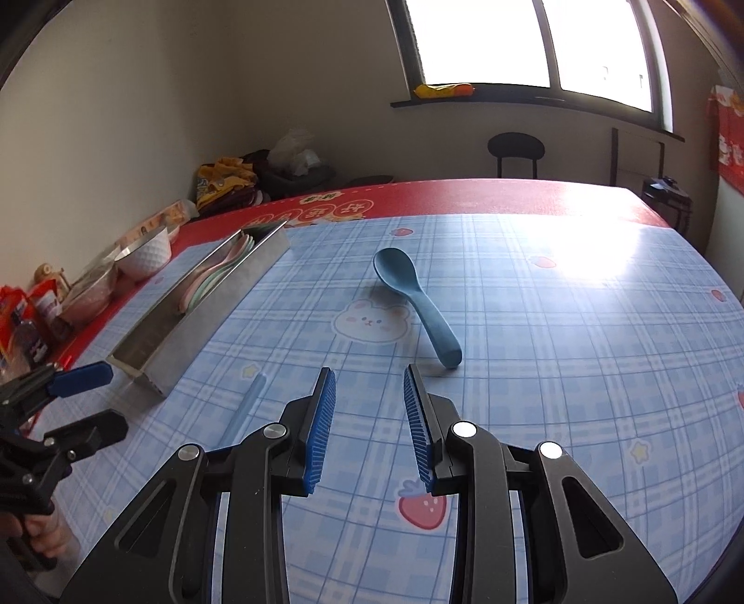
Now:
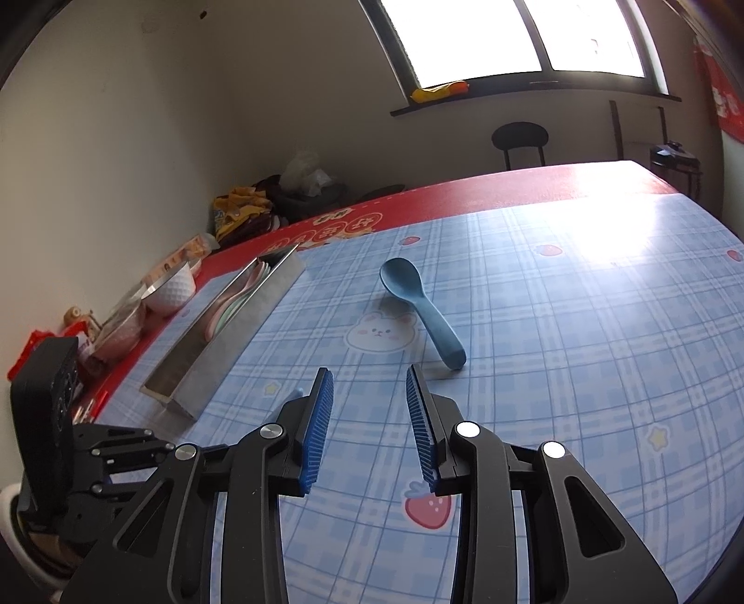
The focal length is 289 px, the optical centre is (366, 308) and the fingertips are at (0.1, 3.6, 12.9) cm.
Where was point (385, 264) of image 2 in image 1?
[379, 253]
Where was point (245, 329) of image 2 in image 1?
[224, 304]
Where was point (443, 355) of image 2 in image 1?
[439, 352]
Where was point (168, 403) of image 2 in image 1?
[137, 376]
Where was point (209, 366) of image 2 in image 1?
[183, 340]
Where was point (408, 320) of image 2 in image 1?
[400, 313]
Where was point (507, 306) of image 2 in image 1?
[501, 311]
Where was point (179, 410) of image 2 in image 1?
[148, 385]
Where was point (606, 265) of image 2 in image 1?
[598, 284]
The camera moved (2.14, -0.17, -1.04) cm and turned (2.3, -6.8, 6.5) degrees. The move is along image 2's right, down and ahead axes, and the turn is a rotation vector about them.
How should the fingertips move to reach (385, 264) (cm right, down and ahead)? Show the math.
Match in image 1: (379, 253)
Lens distortion: small
Without the rotation = (379, 253) rotated by (-2.3, 6.8, -6.5) degrees = (408, 261)
Parallax in x = 408 - 385 = 23 px
Pixels from centre = 408 - 366 = 42 px
Depth = (focal length · move right - pixels from centre · move ahead) / parallax = (289 · 2.14 - 42 · (-1.04)) / 23 = (618.46 - (-43.68)) / 23 = 662.14 / 23 = 28.8 cm
Right of the camera = (x - centre x) · depth / focal length = (385 - 366) · 28.8 / 289 = 1.9 cm
Down from the camera = (y - centre y) · depth / focal length = (264 - 308) · 28.8 / 289 = -4.4 cm
From the fingertips = (right, down, depth) - fingertips = (1.9, -4.4, 28.8) - (0.1, 3.6, 12.9) = (1.8, -8.0, 15.9) cm
Between the fingers? no
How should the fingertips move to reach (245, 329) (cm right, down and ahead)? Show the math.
Match in image 1: (224, 304)
Lens distortion: too large to triangulate
Depth by eye ≈ 30.6 cm
Right of the camera ≈ -13.7 cm
Down from the camera ≈ 2.4 cm
From the fingertips = (right, down, depth) - fingertips = (-13.7, 2.4, 30.6) - (0.1, 3.6, 12.9) = (-13.8, -1.2, 17.7) cm
Between the fingers? no
